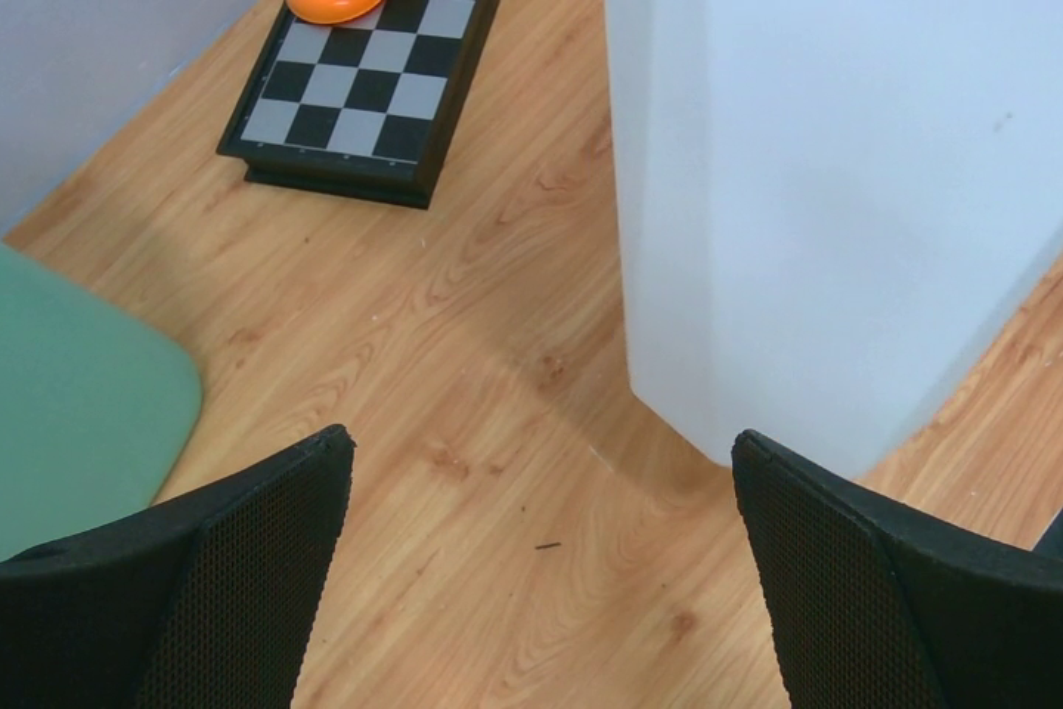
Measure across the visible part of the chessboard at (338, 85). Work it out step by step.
Physical size: about 16.4 cm
Edge pixels: (253, 72), (463, 105)
Size in the image = sqrt((463 - 253)^2 + (105 - 72)^2) = 213 px
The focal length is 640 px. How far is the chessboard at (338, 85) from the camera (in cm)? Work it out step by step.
Distance = focal length * physical size / size in the image = 640 * 16.4 / 213 = 49.3 cm
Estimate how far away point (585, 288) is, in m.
0.43
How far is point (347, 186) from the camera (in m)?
0.47
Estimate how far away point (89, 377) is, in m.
0.34
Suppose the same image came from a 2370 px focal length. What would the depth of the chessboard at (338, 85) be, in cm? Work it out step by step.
Distance = focal length * physical size / size in the image = 2370 * 16.4 / 213 = 182.5 cm
